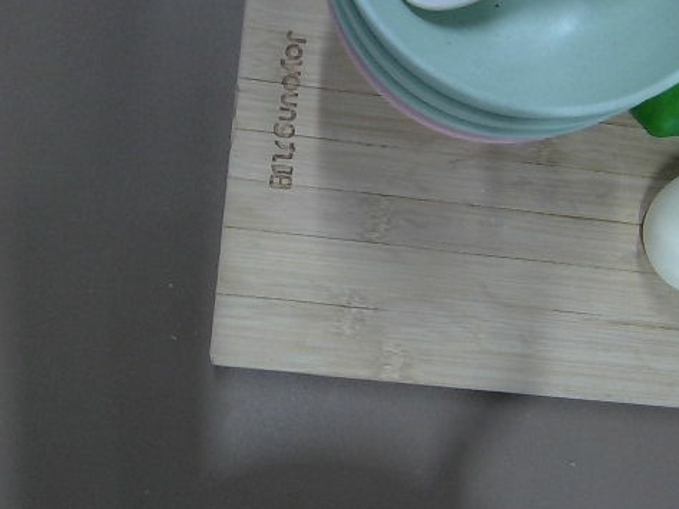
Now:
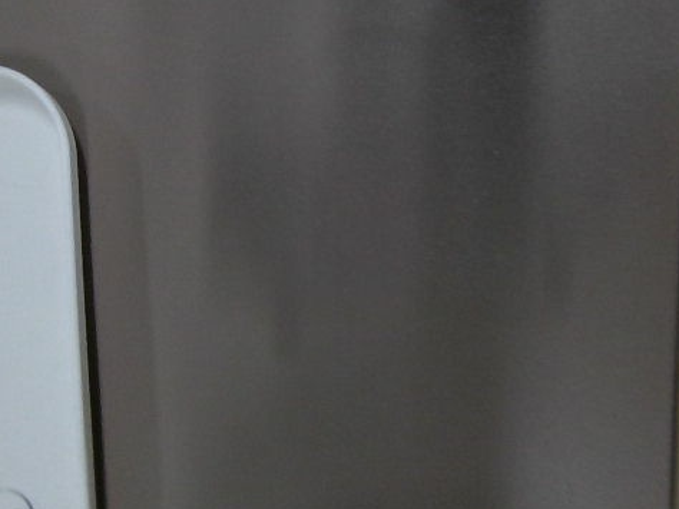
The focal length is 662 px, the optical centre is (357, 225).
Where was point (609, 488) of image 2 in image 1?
[189, 154]
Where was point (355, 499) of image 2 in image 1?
[3, 161]
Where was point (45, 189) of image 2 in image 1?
out of view
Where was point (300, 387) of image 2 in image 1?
out of view
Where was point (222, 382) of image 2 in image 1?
out of view
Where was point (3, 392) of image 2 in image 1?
out of view
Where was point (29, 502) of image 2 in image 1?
out of view
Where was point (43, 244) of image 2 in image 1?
out of view
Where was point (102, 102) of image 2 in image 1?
out of view
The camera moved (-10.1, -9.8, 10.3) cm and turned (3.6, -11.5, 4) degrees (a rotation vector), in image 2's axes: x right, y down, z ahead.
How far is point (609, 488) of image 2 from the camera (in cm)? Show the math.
Match in image 1: (189, 154)
Lens distortion: small
With the camera's turn undone = (189, 154) rotated by (-3.6, 11.5, -4) degrees = (323, 204)
Shift in x = 323 - 609 = -286 px
Pixels from centre = 323 - 357 = -34 px
Depth = (focal length * move right - pixels from centre * move ahead) / shift = (662 * (-10.1) - (-34) * 10.3) / (-286) = (-6686.2 - (-350.2)) / (-286) = -6336 / (-286) = 22.2 cm
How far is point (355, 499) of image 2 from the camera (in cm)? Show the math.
Match in image 1: (3, 161)
Lens distortion: small
With the camera's turn undone = (3, 161) rotated by (-3.6, 11.5, -4) degrees = (158, 225)
Shift in y = 225 - 499 = -274 px
Pixels from centre = 225 - 225 = 0 px
Depth = (focal length * move down - pixels from centre * move ahead) / shift = (662 * (-9.8) - 0 * 10.3) / (-274) = (-6487.6 - 0) / (-274) = -6487.6 / (-274) = 23.7 cm
